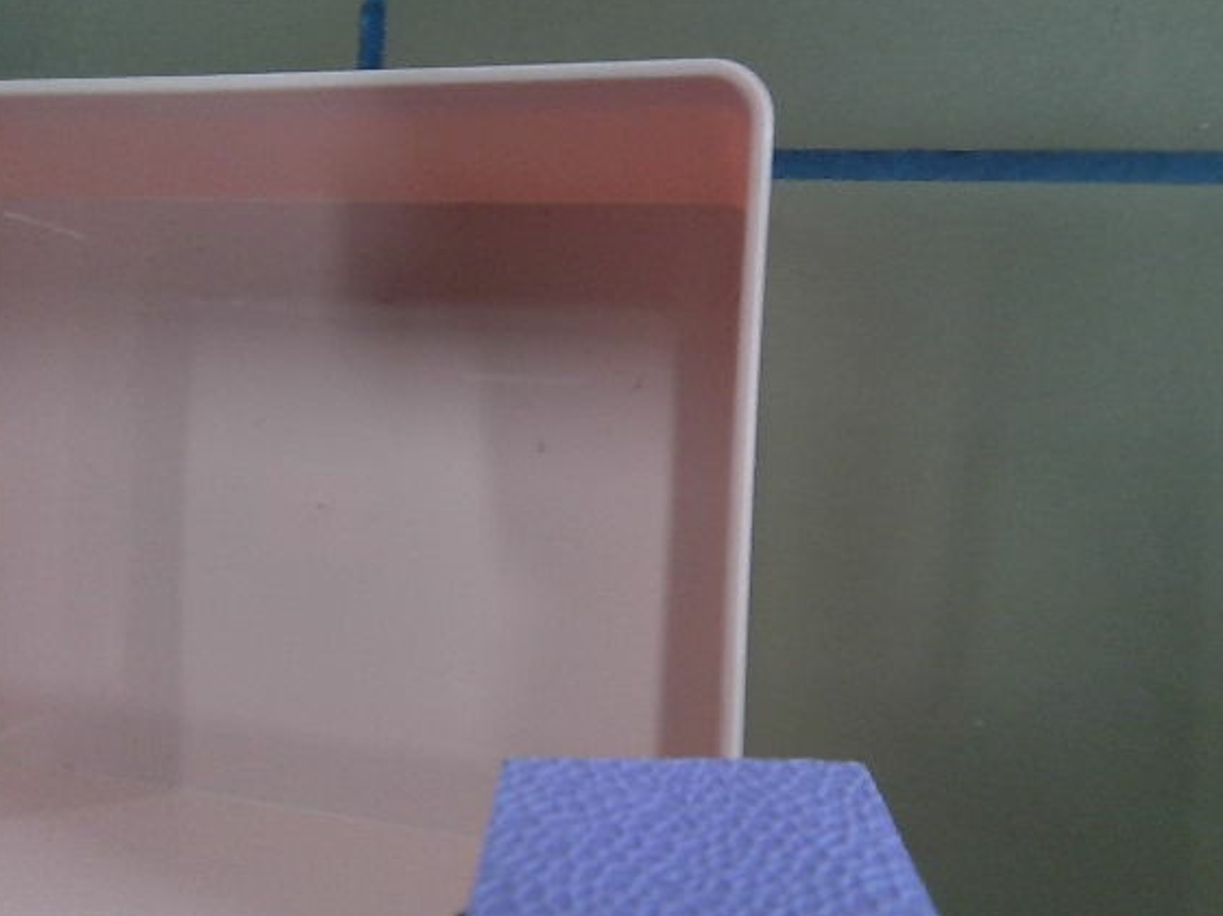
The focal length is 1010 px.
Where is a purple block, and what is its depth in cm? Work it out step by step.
Location: (609, 853)
Edge pixels: (485, 852), (905, 852)
Span in the image = 905 − 485 = 420 px
Real span ≈ 4.7 cm
Depth = focal length × real span / span in the image = 1010 × 4.7 / 420 = 11.3 cm
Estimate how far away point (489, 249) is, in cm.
35.4
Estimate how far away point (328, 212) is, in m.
0.369
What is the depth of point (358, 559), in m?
0.363
